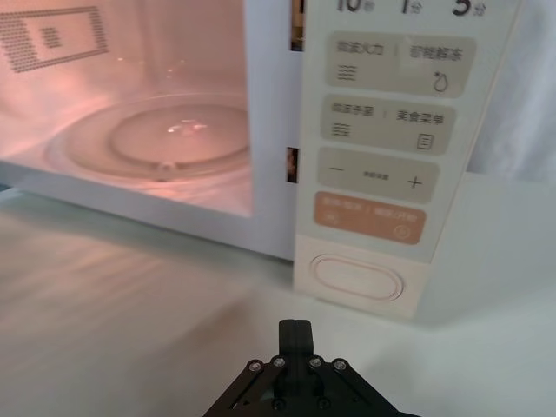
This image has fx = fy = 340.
Please tell me how long the button located at <398, 178> is. Answer: approx. 0.057 metres
depth of the button located at <398, 178> Answer: approx. 0.168 metres
